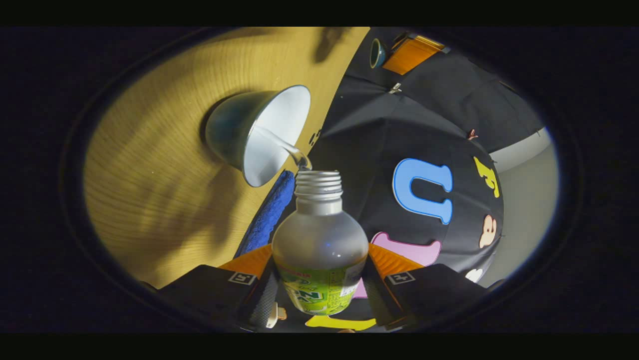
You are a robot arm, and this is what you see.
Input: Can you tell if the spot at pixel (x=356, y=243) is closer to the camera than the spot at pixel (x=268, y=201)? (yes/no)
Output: Yes.
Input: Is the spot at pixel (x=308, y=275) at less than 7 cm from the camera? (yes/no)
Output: No.
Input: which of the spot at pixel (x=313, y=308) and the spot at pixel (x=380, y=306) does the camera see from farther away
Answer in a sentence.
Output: Between the spot at pixel (x=313, y=308) and the spot at pixel (x=380, y=306), the object deeper in the scene is the spot at pixel (x=313, y=308).
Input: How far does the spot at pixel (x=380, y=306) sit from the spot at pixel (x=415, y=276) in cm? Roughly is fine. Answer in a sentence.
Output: The distance separating the spot at pixel (x=415, y=276) and the spot at pixel (x=380, y=306) is roughly 3 cm.
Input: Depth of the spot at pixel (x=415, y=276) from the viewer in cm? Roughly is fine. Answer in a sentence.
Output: The range from the camera to the spot at pixel (x=415, y=276) is 7 cm.
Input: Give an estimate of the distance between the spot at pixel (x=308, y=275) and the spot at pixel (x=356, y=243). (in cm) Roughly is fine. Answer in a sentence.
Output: The Euclidean distance from the spot at pixel (x=308, y=275) to the spot at pixel (x=356, y=243) measures 4 cm.
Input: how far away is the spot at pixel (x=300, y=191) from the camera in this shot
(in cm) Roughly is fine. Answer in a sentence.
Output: From the viewpoint of this photo, the spot at pixel (x=300, y=191) is 10 cm away.
